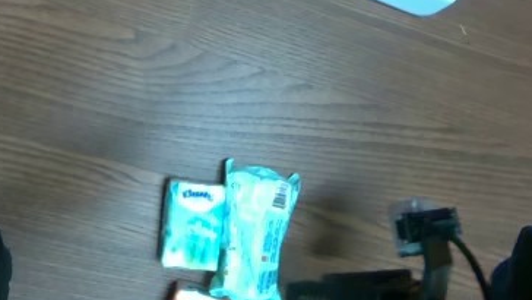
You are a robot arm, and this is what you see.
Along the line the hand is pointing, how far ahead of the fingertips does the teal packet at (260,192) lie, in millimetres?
Depth-wise, along the approach, the teal packet at (260,192) lies in front of the fingers by 285 mm.
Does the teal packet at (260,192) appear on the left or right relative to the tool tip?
Aligning the TCP with the teal packet at (260,192) requires a shift to the right.
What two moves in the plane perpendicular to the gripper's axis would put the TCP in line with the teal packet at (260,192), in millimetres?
The alignment correction needed for the teal packet at (260,192) in the end effector's frame is 21 mm right and 213 mm down.
